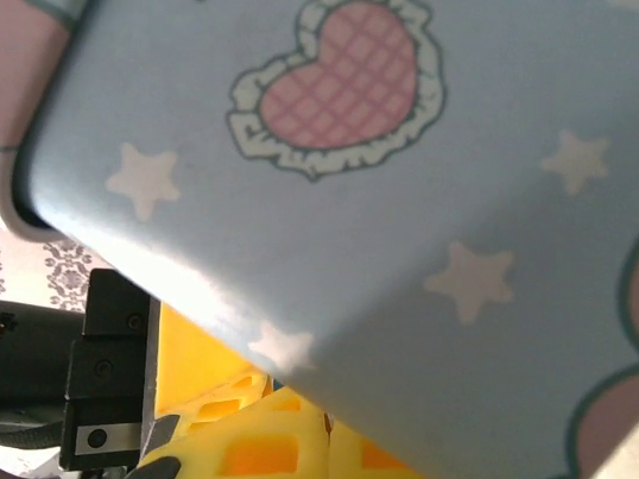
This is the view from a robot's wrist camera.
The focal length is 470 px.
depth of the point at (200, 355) Approx. 11.3 cm.
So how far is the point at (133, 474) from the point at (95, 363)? Approx. 11.5 cm.
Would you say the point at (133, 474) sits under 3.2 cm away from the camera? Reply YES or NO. NO.
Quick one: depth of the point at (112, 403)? Approx. 16.4 cm.
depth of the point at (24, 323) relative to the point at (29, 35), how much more Approx. 16.6 cm.
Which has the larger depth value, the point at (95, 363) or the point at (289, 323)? The point at (95, 363).
